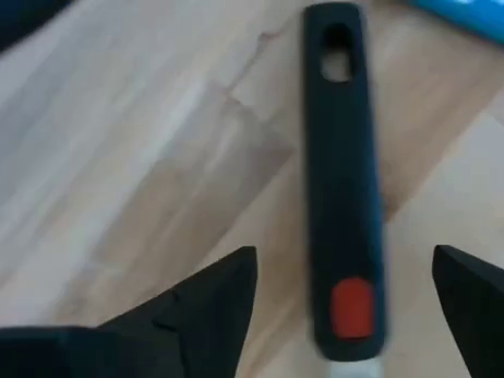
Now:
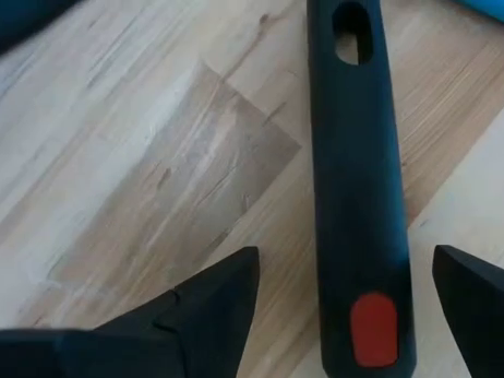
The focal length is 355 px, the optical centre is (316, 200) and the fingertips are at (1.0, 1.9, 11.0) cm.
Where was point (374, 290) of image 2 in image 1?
[354, 275]
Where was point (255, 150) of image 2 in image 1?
[256, 152]
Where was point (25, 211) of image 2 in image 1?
[65, 207]
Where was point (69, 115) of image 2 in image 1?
[98, 124]
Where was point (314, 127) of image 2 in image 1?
[305, 135]
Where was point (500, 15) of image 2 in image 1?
[478, 28]
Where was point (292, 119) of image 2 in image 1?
[288, 125]
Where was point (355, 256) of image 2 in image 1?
[338, 246]
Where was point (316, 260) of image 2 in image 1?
[307, 251]
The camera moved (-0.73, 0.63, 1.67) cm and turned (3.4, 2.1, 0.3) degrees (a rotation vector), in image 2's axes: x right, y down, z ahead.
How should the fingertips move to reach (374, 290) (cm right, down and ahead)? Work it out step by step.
Same point in image 1: (354, 275)
Lens distortion: small
Corrected for the turn = (354, 275) rotated by (-3.4, -2.1, -0.3) degrees = (342, 297)
Shift in x = 342 - 374 = -32 px
Pixels from centre = 342 - 316 = 26 px
Depth = (focal length · move right - pixels from centre · move ahead) / shift = (355 · (-0.73) - 26 · 1.67) / (-32) = (-259.15 - 43.42) / (-32) = -302.57 / (-32) = 9.5 cm
Right of the camera = (x - centre x) · depth / focal length = (374 - 316) · 9.5 / 355 = 1.6 cm
Down from the camera = (y - centre y) · depth / focal length = (290 - 200) · 9.5 / 355 = 2.4 cm
Offset = (right, down, depth) - fingertips = (1.6, 2.4, 9.5) - (1.0, 1.9, 11.0) = (0.6, 0.5, -1.5) cm
Would the fingertips close on that exact spot? yes
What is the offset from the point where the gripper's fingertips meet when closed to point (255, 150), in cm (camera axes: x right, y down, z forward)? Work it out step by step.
Same point in image 1: (256, 152)
Lens distortion: small
Corrected for the turn = (256, 152) rotated by (-3.4, -2.1, -0.3) degrees = (243, 173)
Shift in y = 173 - 150 = 23 px
Pixels from centre = 173 - 200 = -27 px
Depth = (focal length · move down - pixels from centre · move ahead) / shift = (355 · 0.63 - (-27) · 1.67) / 23 = (223.65 - (-45.09)) / 23 = 268.74 / 23 = 11.7 cm
Right of the camera = (x - centre x) · depth / focal length = (255 - 316) · 11.7 / 355 = -2.0 cm
Down from the camera = (y - centre y) · depth / focal length = (150 - 200) · 11.7 / 355 = -1.6 cm
Offset = (right, down, depth) - fingertips = (-2.0, -1.6, 11.7) - (1.0, 1.9, 11.0) = (-3.0, -3.5, 0.7) cm
Would the fingertips close on that exact spot? no
